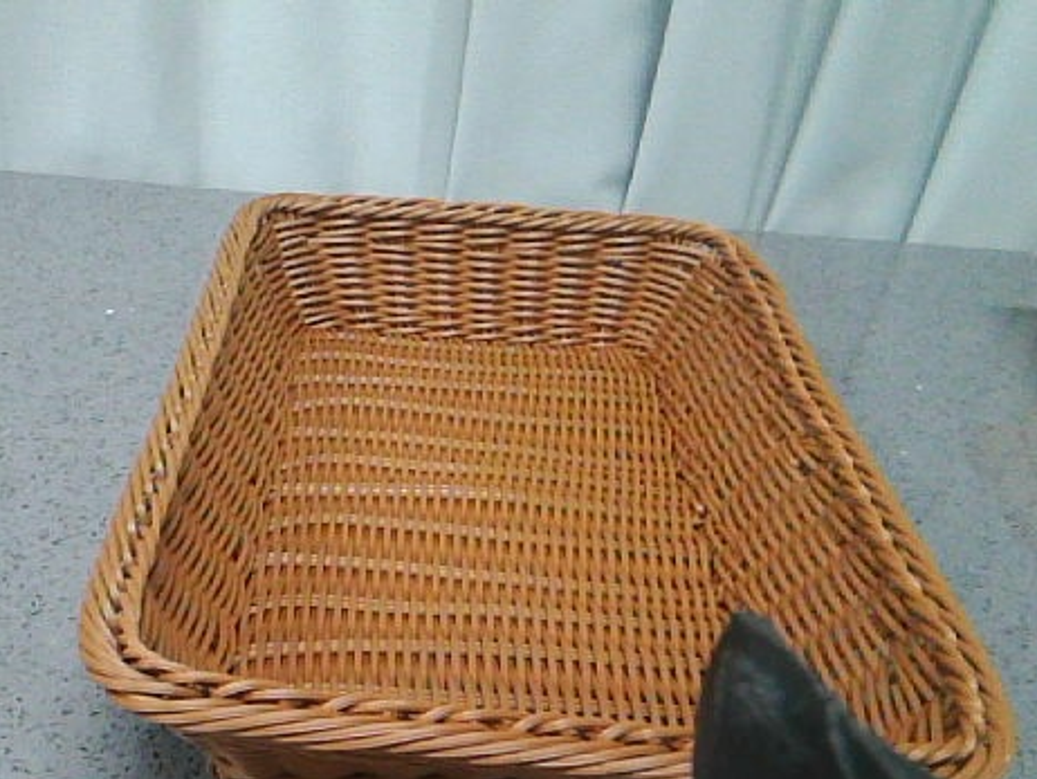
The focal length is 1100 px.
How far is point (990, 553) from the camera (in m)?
0.448
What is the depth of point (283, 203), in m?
0.524
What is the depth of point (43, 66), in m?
0.672
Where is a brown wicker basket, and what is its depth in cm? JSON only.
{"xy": [200, 699], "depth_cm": 26.2}
